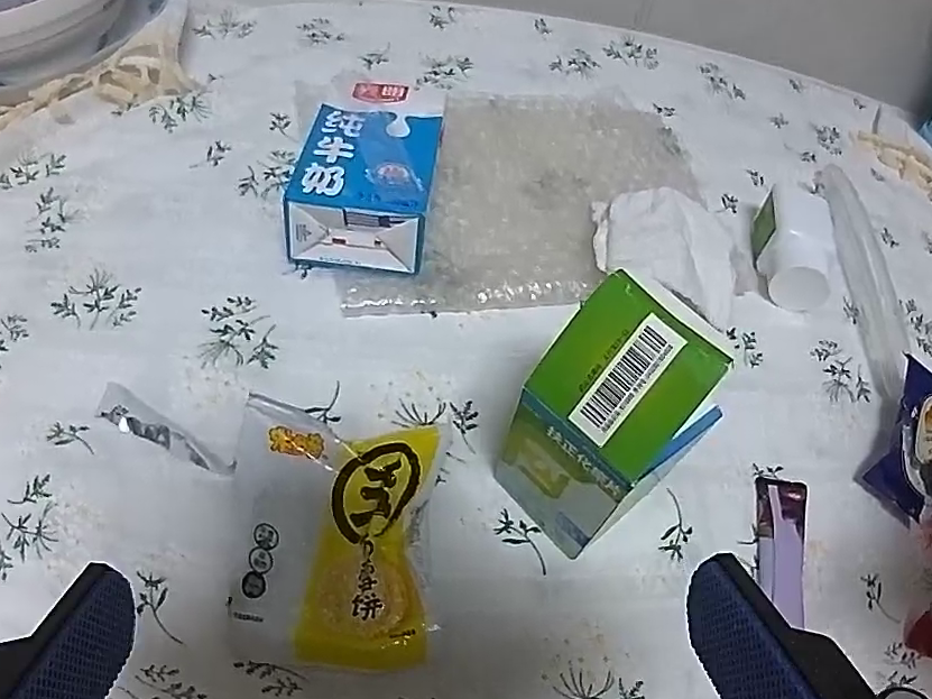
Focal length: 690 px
(1) Taking the green carton at (611, 410) as the fixed target, in which direction, right or left, must the white packet at (264, 533) travel within the frame?
Solution: right
(2) If the robot picked up the green carton at (611, 410) and set it down at the blue milk carton at (365, 185), would the object move farther from the camera or closer to the camera?
Solution: farther
(3) To place the yellow snack packet at (365, 544) at the crumpled tissue, which direction across the image would it travel, left or right?
Solution: right
(4) The green carton at (611, 410) is where the blue milk carton at (365, 185) has to end up. Which way does it move, left or right?
Solution: right
